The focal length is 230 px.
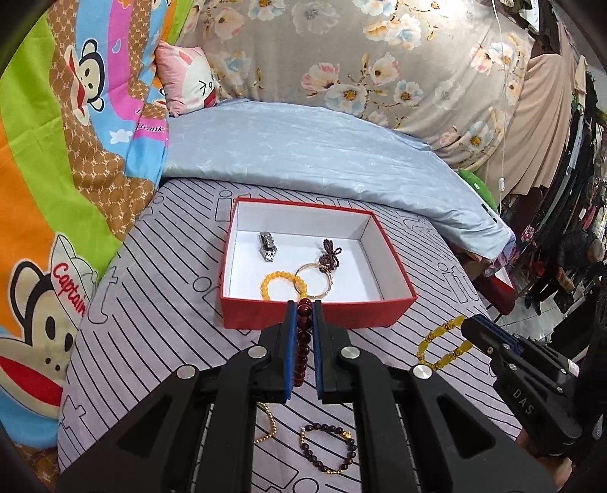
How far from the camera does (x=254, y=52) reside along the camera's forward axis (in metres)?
0.808

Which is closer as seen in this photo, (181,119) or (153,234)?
(153,234)

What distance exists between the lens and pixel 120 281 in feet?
0.813

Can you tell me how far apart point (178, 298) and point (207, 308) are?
4.1cm

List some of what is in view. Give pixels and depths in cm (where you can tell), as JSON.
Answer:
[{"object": "orange bead bracelet", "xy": [283, 284]}, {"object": "dark red bead bracelet", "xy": [302, 341]}, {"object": "silver watch", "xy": [268, 247], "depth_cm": 34.6}, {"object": "gold ring hoop", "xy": [315, 281]}, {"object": "red box", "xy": [345, 314], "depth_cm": 25.1}, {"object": "gold chain", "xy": [268, 425]}]

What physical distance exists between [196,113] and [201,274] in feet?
2.663

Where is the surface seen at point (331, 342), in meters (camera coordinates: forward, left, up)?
(0.086, -0.011, -0.038)

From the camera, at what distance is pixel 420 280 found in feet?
1.241

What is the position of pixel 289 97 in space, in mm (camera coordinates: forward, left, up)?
(1031, 73, 769)

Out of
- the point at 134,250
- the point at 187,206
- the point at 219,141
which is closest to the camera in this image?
the point at 134,250

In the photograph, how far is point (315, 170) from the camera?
1.757 ft

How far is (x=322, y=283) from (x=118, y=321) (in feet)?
0.938

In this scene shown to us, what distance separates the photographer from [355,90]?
99.3 cm

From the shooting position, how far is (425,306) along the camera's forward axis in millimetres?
336

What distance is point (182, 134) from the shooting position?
573 mm

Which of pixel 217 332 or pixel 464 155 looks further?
pixel 464 155

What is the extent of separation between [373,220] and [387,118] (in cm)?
105.0

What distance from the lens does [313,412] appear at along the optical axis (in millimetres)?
199
